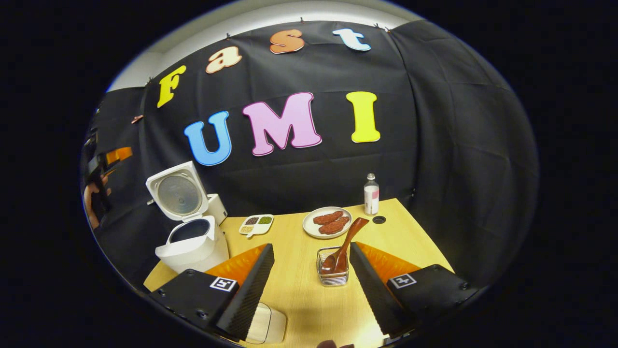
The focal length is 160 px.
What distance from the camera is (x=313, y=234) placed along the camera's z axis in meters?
0.55

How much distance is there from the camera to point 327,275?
29.1cm

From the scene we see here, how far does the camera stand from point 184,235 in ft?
1.39

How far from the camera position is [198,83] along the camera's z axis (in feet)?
1.88

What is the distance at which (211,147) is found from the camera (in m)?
0.73

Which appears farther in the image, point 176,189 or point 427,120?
point 427,120

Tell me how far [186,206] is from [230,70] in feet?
2.71

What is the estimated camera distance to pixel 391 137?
0.74 metres

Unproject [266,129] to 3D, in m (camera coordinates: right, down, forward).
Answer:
(-0.217, -0.274, 0.722)

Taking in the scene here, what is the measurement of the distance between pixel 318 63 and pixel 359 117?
40.3cm

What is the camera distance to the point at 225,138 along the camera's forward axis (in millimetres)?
723

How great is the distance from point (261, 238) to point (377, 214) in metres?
0.50

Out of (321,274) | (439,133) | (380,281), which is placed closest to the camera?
(380,281)

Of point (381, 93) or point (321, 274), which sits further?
point (381, 93)

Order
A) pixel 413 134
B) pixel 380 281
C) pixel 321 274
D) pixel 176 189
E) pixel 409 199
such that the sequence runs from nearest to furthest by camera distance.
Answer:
pixel 380 281, pixel 321 274, pixel 176 189, pixel 413 134, pixel 409 199

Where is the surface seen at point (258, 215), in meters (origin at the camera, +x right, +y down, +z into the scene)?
(-0.266, 0.223, 0.747)

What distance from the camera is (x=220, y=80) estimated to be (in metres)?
0.59

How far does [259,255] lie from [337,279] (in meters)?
0.30

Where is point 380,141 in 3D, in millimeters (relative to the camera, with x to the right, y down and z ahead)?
(377, -220, 750)

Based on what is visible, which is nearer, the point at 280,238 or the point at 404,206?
the point at 280,238

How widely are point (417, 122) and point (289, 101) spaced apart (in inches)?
29.38

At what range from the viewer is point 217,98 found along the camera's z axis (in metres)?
0.64

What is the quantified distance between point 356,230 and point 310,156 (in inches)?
20.88
